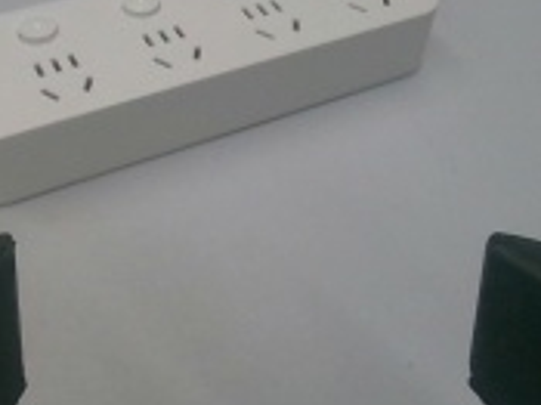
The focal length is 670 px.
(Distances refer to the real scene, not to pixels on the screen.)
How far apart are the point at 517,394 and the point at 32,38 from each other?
8.16 inches

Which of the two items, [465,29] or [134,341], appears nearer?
[134,341]

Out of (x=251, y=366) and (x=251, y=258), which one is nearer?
(x=251, y=366)

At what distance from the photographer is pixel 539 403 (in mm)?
90

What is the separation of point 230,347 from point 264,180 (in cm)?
7.1

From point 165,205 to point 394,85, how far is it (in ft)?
0.390

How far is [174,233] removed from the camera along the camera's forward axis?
9.11 inches

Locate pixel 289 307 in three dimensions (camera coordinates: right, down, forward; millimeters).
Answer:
(5, 34, 218)

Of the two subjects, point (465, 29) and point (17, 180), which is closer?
point (17, 180)

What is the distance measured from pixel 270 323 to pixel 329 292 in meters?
0.024

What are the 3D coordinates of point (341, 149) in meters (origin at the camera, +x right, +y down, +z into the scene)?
(0.027, -0.020, 0.268)

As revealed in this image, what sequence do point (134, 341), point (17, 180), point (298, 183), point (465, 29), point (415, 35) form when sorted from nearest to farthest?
point (134, 341) < point (17, 180) < point (298, 183) < point (415, 35) < point (465, 29)

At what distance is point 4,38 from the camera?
241mm

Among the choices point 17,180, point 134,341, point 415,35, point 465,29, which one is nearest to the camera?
point 134,341

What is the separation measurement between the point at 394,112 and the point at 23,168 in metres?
0.151

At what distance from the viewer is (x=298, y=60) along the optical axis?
0.257 metres

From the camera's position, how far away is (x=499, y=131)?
0.287 meters

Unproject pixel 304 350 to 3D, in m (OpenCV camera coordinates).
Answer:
(0.010, 0.046, 0.209)

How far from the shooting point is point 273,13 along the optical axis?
26.7cm

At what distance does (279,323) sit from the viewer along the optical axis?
213mm

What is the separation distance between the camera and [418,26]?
0.282 metres

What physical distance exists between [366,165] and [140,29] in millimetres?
100

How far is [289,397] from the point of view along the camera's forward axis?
0.648 feet
